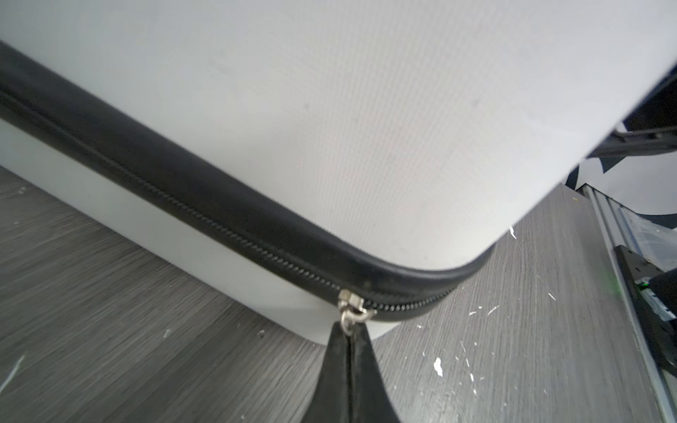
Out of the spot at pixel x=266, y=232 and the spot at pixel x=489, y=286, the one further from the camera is the spot at pixel x=489, y=286.
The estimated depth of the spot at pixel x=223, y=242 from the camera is 94mm.
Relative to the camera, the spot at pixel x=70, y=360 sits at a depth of 122mm.
